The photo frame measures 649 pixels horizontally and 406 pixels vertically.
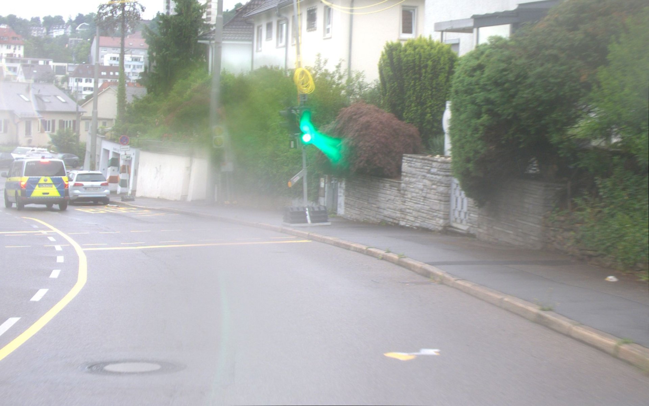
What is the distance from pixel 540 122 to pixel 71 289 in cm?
784

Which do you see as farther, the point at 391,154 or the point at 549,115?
the point at 391,154

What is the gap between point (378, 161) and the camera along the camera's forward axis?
28.4m

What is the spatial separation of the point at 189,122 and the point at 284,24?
8402mm

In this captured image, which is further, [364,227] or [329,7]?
[329,7]

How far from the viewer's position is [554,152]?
20438mm

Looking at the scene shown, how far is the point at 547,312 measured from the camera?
38.0 ft

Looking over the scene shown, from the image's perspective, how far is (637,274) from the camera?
51.9ft

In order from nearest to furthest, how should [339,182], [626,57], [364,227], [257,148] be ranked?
[626,57] < [364,227] < [339,182] < [257,148]

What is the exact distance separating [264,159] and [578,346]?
29326 millimetres

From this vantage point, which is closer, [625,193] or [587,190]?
[625,193]

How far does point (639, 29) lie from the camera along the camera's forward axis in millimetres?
17174

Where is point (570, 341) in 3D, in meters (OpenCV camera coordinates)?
(2.24, 1.28, 10.45)

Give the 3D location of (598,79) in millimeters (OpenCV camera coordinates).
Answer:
(4250, -1827, 17797)

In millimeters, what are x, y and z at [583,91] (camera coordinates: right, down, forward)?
(4032, -1651, 17886)

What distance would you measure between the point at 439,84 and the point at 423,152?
1.81 m

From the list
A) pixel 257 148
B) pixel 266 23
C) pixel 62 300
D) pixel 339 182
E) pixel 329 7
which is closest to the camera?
pixel 62 300

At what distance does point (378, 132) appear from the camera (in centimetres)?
2854

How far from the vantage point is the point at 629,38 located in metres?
17.9

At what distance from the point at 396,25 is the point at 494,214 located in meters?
27.5

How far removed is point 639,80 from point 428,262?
13.7 ft

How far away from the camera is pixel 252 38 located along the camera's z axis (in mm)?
73624

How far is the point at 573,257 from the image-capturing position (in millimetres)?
18502
